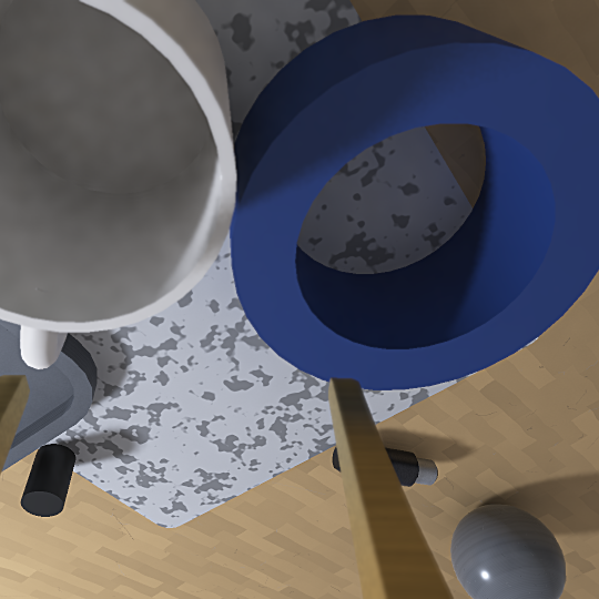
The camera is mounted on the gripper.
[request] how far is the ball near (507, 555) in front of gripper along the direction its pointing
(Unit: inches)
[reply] 2.5 inches
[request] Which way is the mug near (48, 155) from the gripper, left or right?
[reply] left
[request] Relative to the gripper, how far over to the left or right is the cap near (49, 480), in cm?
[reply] left 7.5 centimetres
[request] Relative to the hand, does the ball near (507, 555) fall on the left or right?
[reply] right
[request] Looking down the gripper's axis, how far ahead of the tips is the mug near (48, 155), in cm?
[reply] 9.5 centimetres
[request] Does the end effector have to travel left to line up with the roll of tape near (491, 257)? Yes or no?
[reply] no
